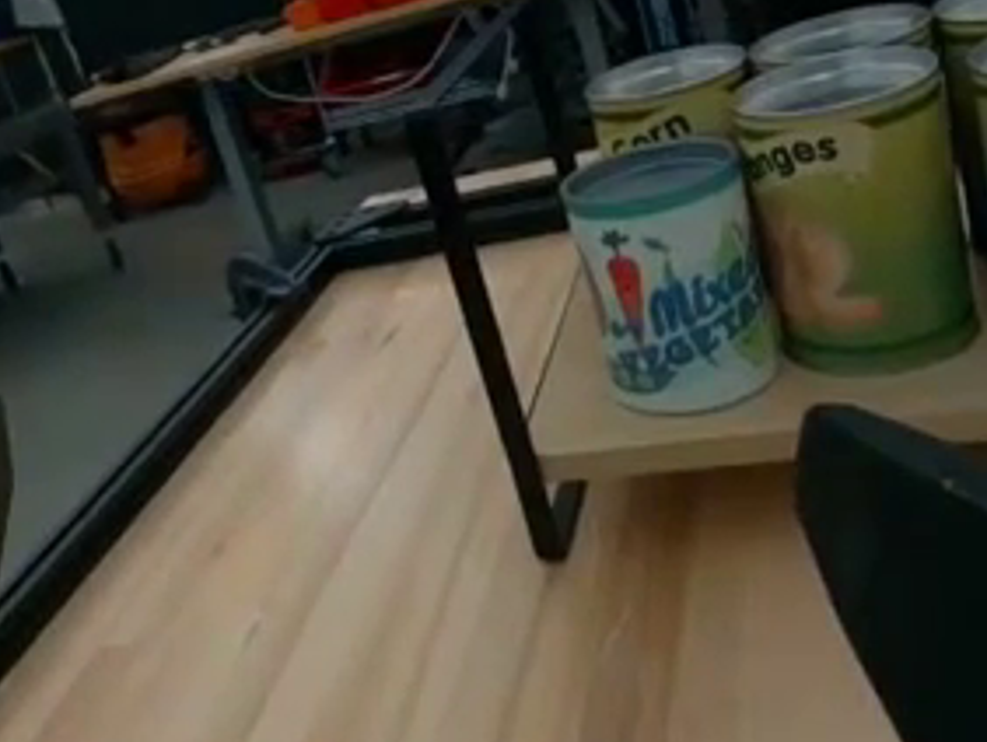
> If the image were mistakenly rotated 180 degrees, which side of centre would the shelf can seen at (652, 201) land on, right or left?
Left.
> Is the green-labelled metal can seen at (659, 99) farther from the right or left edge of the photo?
Left.
